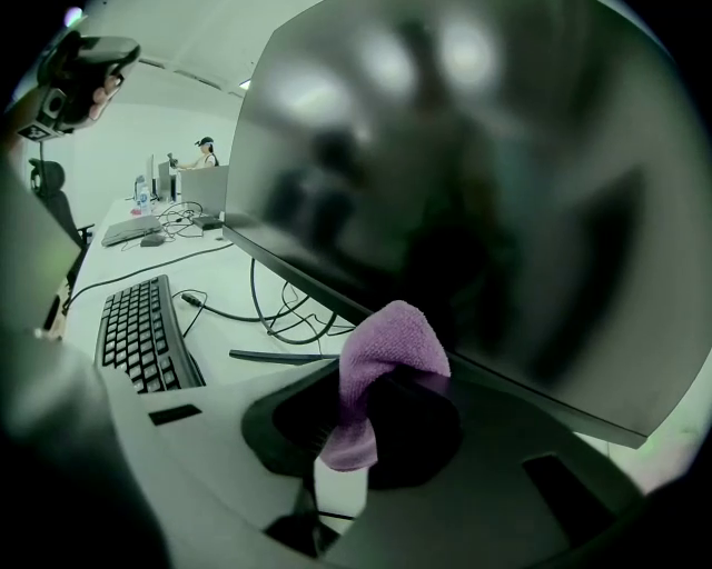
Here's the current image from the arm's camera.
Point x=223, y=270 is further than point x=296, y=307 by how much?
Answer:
It's 2.4 inches deeper.
